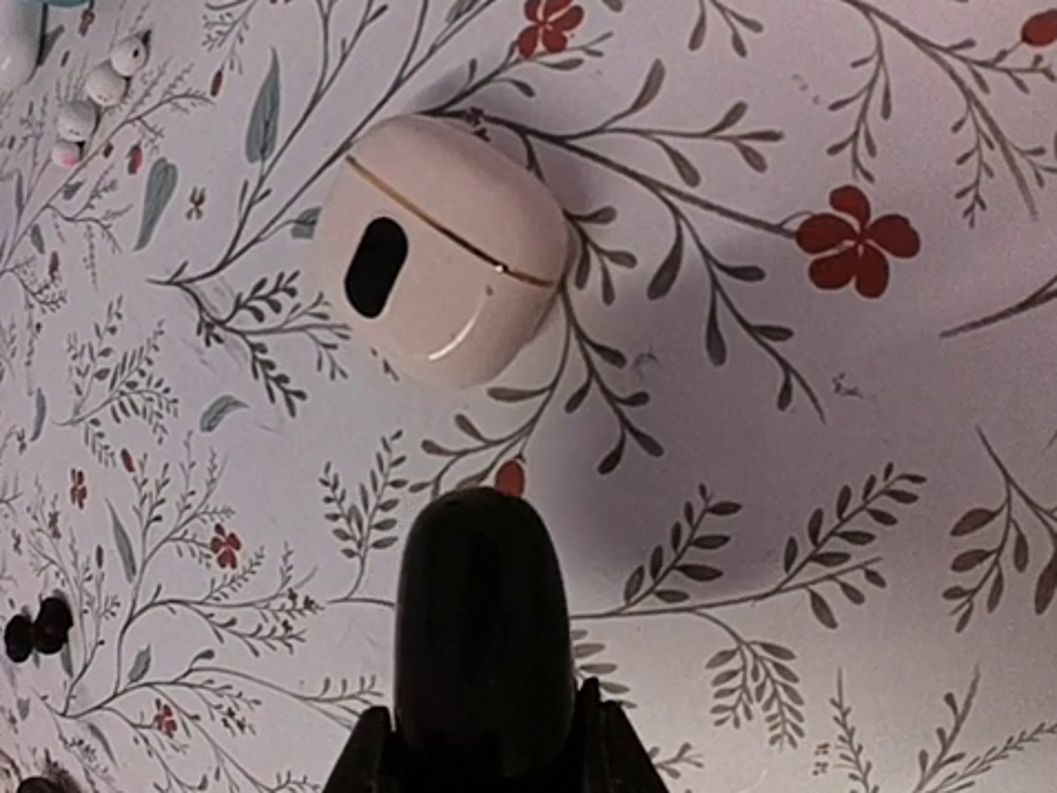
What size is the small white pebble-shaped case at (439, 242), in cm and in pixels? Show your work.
Actual span ≈ 4.2 cm
Edges: (372, 344), (500, 153)
Span in pixels = √((500 - 372)² + (344 - 153)²) = 230 px
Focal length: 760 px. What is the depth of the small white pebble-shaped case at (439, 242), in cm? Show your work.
Depth = focal length × actual span / span in pixels = 760 × 4.2 / 230 = 13.9 cm
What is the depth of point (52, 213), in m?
0.286
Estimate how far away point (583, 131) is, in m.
0.139
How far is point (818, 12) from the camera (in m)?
0.112
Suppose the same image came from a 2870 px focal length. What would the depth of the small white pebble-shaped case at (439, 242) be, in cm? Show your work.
Depth = focal length × actual span / span in pixels = 2870 × 4.2 / 230 = 52.4 cm
